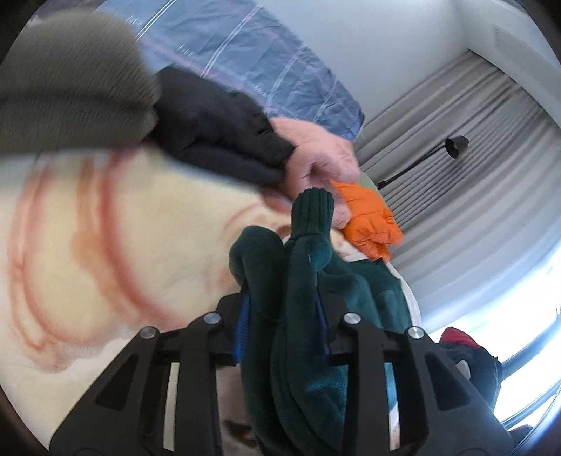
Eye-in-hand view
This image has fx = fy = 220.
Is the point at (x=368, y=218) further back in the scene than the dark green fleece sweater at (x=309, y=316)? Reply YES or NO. YES
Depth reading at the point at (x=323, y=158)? About 364 millimeters
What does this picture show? A gripper with dark jaws is over a dark green piece of fabric on a cream and reddish patterned surface, with other folded or crumpled cloth items behind it and pale curtains to the side.
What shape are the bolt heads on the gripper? Round
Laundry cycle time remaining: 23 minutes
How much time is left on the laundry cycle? 23 minutes
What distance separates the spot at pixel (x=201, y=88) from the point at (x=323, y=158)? About 236 millimeters
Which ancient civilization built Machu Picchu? The Inca
